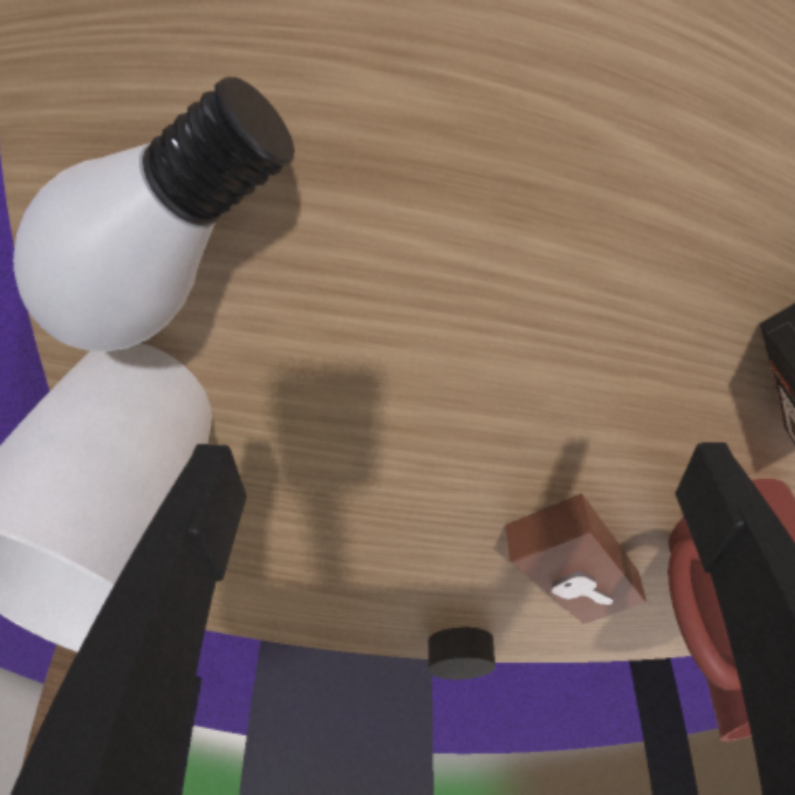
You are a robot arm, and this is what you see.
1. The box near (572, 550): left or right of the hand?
right
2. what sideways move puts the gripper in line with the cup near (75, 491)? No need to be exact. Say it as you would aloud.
left: four inches
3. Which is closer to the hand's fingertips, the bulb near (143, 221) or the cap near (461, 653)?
the bulb
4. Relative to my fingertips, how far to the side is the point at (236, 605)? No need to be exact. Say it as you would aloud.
left: five inches
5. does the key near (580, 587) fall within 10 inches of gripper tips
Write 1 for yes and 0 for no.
1
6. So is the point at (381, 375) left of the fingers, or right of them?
left
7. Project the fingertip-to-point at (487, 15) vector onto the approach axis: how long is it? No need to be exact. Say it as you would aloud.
two inches
